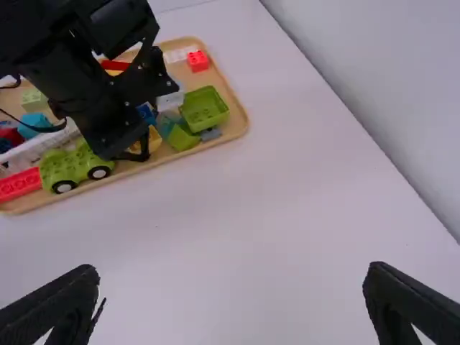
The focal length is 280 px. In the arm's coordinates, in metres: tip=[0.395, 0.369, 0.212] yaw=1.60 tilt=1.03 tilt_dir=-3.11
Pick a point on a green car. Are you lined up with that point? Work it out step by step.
Green car: pixel (72, 167)
Going straight down, the gripper lands at: (233, 333)
Error right in the image ≈ -0.217 m
Error up in the image ≈ 0.193 m
Image right, in the arm's axes = (cos(yaw), sin(yaw)) = (cos(1.60), sin(1.60)) = (-0.029, 1.000)
Image up, in the arm's axes = (-sin(yaw), cos(yaw)) = (-1.000, -0.029)
Move = error right × image right + error up × image up = -0.217 × (-0.029, 1.000) + 0.193 × (-1.000, -0.029) = (-0.187, -0.223) m
New position = tip + move = (0.395, 0.369) + (-0.187, -0.223) = (0.208, 0.146) m
Length of the move = √((-0.187)² + (-0.223)²) = 0.291 m
Lined up (within 0.02 m)? 0.291 ≥ 0.02, so no
